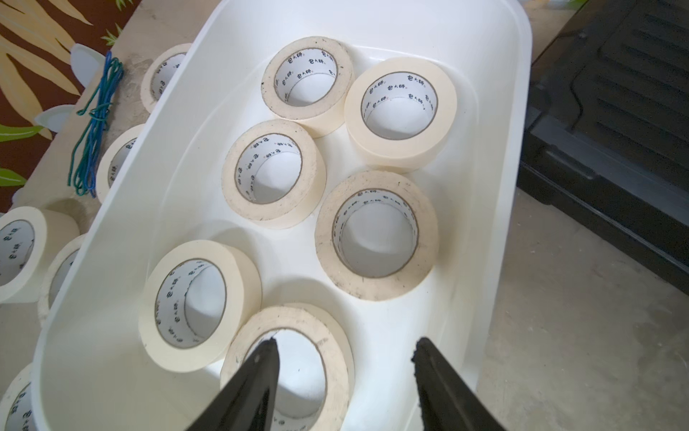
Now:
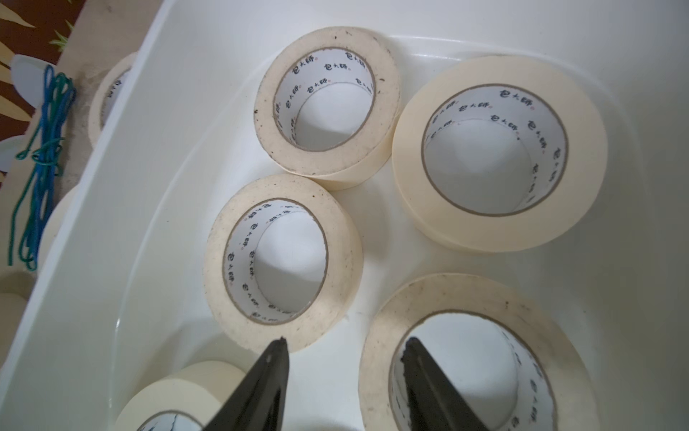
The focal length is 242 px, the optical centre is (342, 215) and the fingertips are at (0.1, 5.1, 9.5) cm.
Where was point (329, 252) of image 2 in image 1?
[303, 161]
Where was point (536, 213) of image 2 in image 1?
[418, 138]
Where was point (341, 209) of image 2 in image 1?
[312, 140]
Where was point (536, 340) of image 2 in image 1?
[412, 199]
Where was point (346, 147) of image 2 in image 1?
[317, 104]
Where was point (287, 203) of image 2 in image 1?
[279, 138]
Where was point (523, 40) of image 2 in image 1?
[423, 49]
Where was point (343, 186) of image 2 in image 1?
[316, 133]
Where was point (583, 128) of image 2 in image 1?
[446, 95]
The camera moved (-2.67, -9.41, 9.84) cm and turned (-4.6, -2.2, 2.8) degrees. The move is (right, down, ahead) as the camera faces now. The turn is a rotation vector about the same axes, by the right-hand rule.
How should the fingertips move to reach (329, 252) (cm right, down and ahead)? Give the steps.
Same point in image 1: (303, 161)
Lens distortion: small, but non-square pixels can throw off triangulation
Depth ≈ 15.7 cm
Right of the camera ≈ -0.9 cm
Down from the camera ≈ 2.2 cm
Offset = (right, down, depth) - fingertips = (-0.9, 2.2, 15.7) - (0.1, 5.1, 9.5) = (-1.0, -2.9, 6.2) cm
Would the fingertips close on that exact spot? no
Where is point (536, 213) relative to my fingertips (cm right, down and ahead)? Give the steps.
Same point in image 1: (418, 138)
Lens distortion: small
Corrected for the turn = (418, 138) rotated by (4.6, 2.2, -2.8) degrees = (426, 111)
Shift in x = 426 - 536 = -110 px
Pixels from centre = 426 - 342 = 84 px
Depth = (focal length * move right - pixels from centre * move ahead) / shift = (242 * (-2.67) - 84 * 9.84) / (-110) = (-646.14 - 826.56) / (-110) = -1472.7 / (-110) = 13.4 cm
Right of the camera = (x - centre x) * depth / focal length = (536 - 342) * 13.4 / 242 = 10.7 cm
Down from the camera = (y - centre y) * depth / focal length = (213 - 215) * 13.4 / 242 = -0.1 cm
Offset = (right, down, depth) - fingertips = (10.7, -0.1, 13.4) - (0.1, 5.1, 9.5) = (10.6, -5.2, 3.9) cm
Would the fingertips close on that exact spot? no
